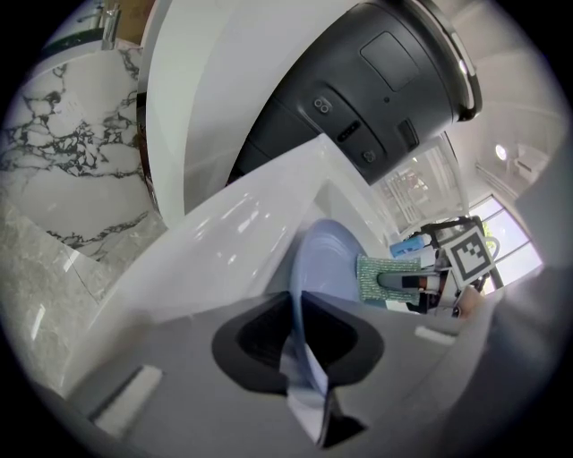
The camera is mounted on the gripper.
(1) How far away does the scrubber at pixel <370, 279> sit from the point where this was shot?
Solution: ~22.5 centimeters
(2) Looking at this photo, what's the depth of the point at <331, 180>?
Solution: ~24.5 centimeters
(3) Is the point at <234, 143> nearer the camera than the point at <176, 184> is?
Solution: No
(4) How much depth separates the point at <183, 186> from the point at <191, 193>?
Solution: ~5.8 centimeters
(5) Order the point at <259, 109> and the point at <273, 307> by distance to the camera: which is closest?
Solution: The point at <273, 307>
